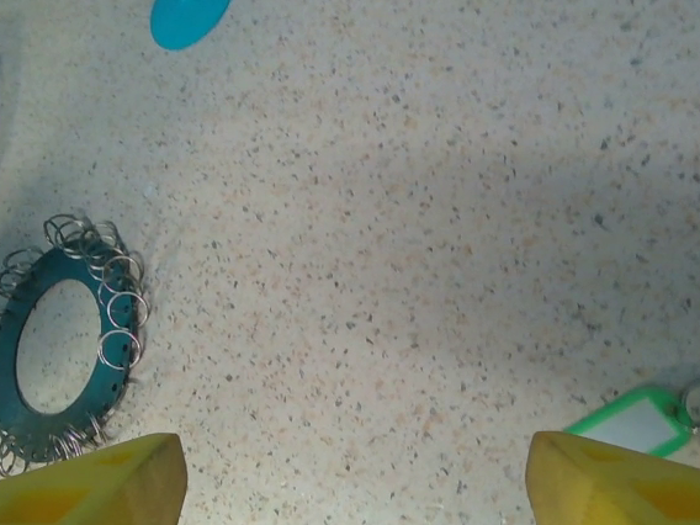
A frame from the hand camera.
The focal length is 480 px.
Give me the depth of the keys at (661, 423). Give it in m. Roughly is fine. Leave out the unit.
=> 0.16
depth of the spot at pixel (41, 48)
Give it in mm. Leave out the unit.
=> 412
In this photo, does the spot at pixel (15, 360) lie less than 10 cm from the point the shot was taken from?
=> no
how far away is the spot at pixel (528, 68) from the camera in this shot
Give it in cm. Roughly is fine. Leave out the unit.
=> 21
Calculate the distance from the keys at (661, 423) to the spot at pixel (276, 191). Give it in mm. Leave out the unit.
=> 197
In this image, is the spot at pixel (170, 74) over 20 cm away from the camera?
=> yes
